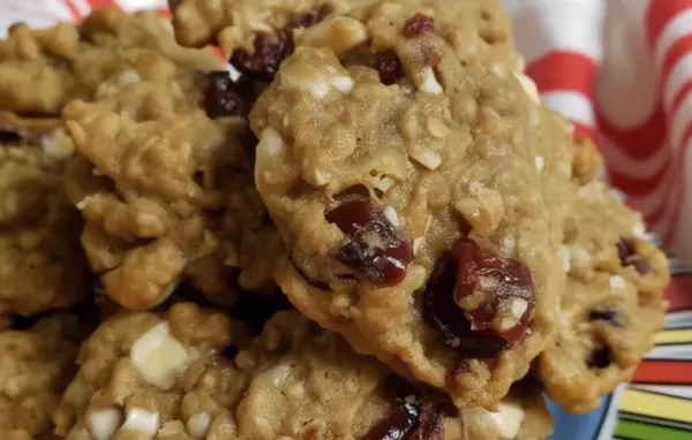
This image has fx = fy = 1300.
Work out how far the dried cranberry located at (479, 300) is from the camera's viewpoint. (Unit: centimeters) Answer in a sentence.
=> It's roughly 18.6 cm from the lens.
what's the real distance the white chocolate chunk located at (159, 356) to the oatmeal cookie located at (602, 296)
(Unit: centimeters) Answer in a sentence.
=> That's roughly 7.3 cm.
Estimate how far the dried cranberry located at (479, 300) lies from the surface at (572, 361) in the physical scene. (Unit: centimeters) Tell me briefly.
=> Best guess: 2.6 cm.
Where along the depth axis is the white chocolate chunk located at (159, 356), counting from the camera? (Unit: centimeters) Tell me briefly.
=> Roughly 19.9 cm.
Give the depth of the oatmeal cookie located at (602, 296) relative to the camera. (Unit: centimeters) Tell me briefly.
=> Estimated at 21.4 cm.
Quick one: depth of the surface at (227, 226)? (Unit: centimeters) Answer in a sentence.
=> The depth is 20.6 cm.
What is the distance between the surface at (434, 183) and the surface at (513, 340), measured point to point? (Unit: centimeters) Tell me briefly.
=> Roughly 2.6 cm.
